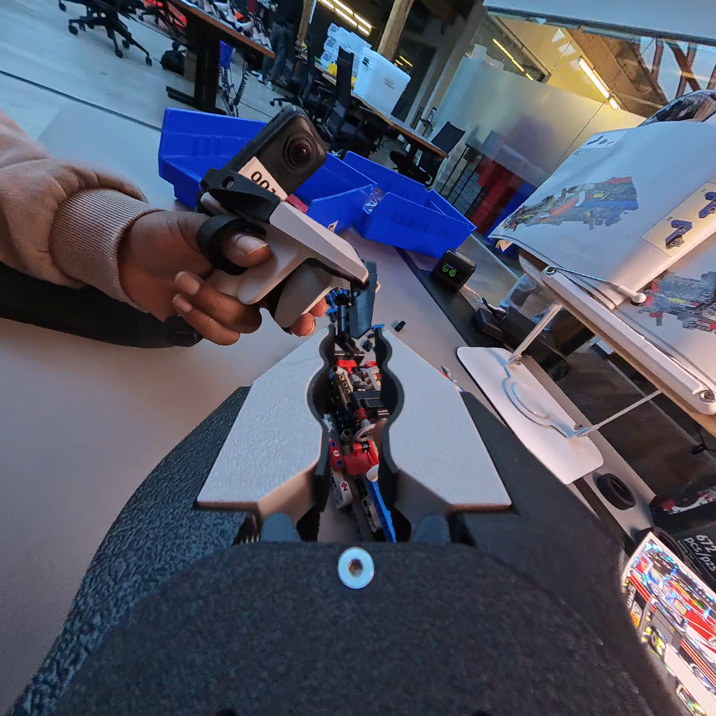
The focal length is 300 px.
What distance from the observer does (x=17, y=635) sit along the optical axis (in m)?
0.131

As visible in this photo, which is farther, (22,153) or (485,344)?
(485,344)

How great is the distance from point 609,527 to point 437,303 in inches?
15.82

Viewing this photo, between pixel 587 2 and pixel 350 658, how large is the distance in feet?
18.882

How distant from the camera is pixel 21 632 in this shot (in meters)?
0.132

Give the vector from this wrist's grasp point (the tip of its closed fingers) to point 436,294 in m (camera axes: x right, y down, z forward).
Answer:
(0.158, -0.113, 0.451)

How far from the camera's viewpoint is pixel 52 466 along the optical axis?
174mm

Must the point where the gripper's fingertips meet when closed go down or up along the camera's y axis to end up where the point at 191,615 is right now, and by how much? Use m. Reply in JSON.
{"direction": "down", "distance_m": 0.052}

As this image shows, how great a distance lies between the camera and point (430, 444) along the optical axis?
7.6cm

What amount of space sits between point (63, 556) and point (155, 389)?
0.110 m

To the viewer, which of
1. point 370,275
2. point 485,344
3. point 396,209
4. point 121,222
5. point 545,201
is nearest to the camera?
point 370,275

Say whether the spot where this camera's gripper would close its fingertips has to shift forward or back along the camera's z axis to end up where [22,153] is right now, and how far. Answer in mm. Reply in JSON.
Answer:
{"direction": "forward", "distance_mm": 56}

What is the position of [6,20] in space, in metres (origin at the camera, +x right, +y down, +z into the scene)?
(-2.823, -2.709, 2.412)

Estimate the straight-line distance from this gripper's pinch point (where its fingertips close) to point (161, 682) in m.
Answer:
0.130

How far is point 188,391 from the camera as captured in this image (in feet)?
0.794

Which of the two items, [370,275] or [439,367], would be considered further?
[439,367]

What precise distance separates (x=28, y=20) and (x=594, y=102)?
571.4 cm

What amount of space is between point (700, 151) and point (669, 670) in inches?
19.14

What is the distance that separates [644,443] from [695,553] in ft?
8.401

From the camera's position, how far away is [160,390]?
23.2 cm

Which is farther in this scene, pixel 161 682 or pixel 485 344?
pixel 485 344

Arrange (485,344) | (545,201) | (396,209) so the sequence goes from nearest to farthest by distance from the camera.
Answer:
(545,201) < (485,344) < (396,209)

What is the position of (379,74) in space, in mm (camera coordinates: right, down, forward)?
(245, -3308, 3500)

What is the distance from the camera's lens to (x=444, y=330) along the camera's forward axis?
1.672 feet

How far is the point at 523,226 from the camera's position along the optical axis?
16.53 inches

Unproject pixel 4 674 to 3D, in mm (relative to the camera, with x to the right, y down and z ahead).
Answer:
(-146, 130, 124)

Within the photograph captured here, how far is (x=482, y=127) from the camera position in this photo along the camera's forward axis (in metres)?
4.660
